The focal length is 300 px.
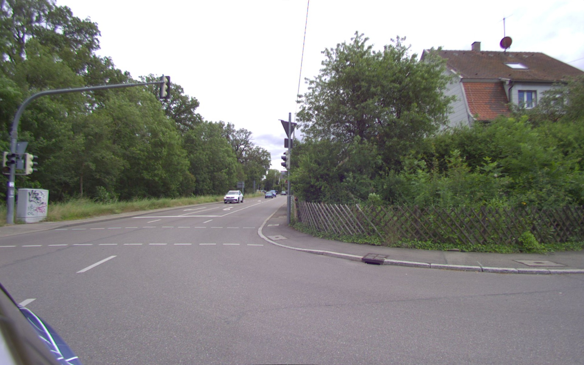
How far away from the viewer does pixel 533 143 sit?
28.5 ft

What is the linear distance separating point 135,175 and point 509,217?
3360cm

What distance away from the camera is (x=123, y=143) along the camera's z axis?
30252 mm

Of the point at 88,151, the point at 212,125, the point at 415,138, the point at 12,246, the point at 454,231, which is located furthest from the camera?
the point at 212,125

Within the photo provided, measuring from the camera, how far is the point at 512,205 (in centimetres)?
836

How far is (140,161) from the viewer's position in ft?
105

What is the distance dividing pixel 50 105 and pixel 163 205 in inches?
439

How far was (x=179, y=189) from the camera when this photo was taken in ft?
140

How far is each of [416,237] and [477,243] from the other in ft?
4.56

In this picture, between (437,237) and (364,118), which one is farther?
(364,118)

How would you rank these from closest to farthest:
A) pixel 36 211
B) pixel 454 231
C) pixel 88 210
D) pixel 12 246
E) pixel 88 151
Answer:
pixel 454 231 → pixel 12 246 → pixel 36 211 → pixel 88 210 → pixel 88 151

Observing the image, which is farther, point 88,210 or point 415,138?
point 88,210

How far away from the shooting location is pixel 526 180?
9090 millimetres

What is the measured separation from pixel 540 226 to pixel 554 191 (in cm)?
161

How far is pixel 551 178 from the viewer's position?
27.0ft

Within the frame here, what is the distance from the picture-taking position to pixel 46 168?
18593 millimetres

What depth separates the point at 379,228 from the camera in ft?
29.5

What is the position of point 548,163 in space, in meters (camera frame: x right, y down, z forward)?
(7.60, -0.51, 8.82)

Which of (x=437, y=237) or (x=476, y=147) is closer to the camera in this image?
(x=437, y=237)

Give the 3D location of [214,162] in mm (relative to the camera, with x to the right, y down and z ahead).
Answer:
(-13891, -3457, 57530)

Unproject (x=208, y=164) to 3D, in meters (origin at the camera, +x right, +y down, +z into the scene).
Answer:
(-14.08, -2.94, 54.05)

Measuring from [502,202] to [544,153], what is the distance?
172cm

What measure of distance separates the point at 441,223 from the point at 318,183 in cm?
443
